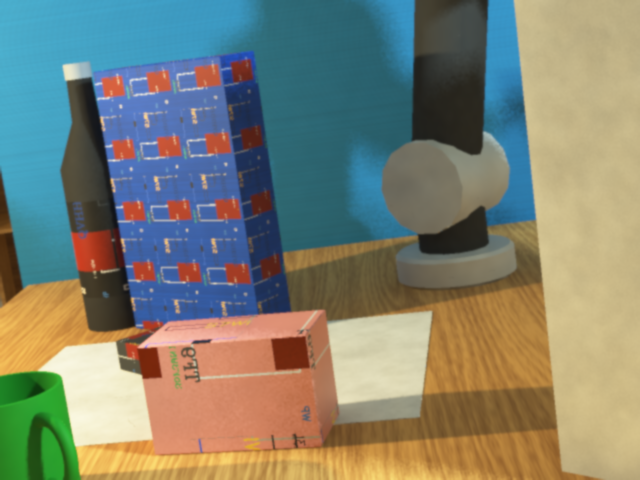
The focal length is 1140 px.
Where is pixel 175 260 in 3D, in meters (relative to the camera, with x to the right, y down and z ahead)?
(-0.155, 0.022, 1.226)

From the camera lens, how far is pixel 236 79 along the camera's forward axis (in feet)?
3.76

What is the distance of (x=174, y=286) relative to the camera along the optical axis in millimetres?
1236

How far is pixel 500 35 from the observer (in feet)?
5.13

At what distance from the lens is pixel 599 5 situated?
0.66 metres

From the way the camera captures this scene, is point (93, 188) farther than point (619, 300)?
Yes

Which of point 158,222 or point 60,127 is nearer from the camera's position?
point 158,222

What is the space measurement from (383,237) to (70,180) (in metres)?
0.51

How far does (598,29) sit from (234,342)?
35.2 centimetres

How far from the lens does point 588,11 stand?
2.166ft

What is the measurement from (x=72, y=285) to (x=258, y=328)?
2.550ft

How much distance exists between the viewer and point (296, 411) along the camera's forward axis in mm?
846

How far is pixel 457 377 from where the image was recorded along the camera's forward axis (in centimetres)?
96.6

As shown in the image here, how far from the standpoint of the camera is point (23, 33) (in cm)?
157.8

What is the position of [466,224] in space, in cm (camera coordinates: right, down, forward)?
(16.4, -1.7, 128.2)

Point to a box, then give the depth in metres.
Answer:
[240,383], 0.851 metres

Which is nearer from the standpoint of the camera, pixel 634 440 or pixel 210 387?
pixel 634 440

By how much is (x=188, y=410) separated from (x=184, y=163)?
0.39 metres
